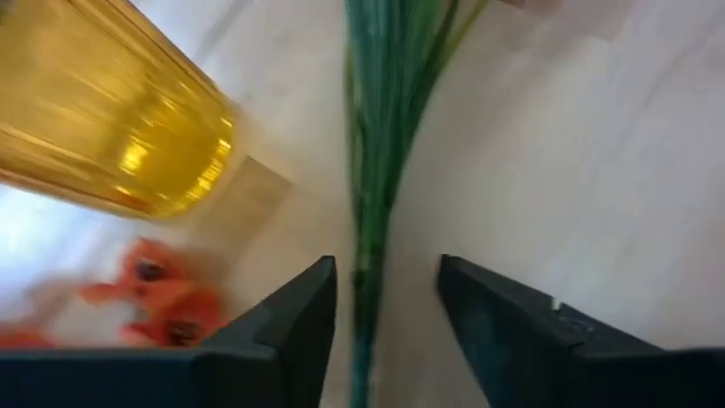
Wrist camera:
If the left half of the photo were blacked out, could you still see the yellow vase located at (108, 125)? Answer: no
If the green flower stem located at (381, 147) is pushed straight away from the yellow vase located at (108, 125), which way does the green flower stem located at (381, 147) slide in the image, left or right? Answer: right
